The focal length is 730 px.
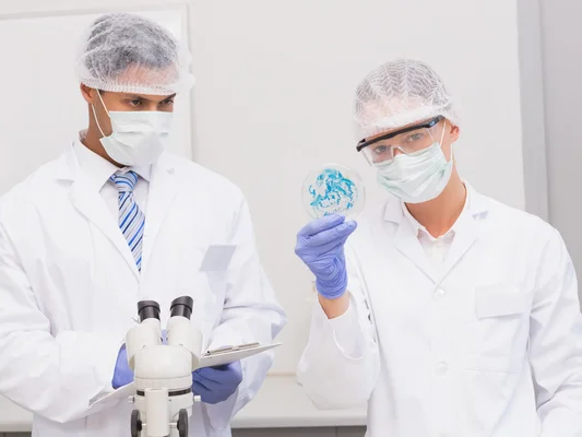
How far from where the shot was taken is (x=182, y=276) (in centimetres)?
175

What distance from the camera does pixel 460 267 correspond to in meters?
1.58

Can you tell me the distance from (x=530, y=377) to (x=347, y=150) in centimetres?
127

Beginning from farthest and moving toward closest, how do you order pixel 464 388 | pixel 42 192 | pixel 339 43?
pixel 339 43 → pixel 42 192 → pixel 464 388

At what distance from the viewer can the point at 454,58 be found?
262 centimetres

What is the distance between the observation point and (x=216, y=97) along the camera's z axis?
8.75 ft

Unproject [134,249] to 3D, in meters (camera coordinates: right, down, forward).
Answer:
(-0.37, 0.07, 1.75)

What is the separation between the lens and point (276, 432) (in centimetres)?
222

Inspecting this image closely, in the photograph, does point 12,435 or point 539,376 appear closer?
point 539,376

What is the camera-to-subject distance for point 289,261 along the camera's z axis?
269 centimetres

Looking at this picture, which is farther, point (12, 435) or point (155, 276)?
point (12, 435)

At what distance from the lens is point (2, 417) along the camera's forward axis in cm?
223

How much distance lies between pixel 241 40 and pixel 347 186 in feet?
4.34

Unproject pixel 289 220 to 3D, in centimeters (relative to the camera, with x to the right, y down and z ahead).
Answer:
(0, 1, 268)

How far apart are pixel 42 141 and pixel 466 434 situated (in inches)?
73.9

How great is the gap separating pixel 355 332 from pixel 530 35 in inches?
64.5

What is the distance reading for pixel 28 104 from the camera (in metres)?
2.67

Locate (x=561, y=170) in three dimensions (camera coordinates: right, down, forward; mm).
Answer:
(984, -173, 2658)

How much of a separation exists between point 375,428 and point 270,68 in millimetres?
1506

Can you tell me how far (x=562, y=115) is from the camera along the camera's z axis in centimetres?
265

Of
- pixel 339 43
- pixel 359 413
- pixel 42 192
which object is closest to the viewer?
pixel 42 192

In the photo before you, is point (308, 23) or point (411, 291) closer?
point (411, 291)

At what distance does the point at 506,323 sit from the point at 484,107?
1.27 meters
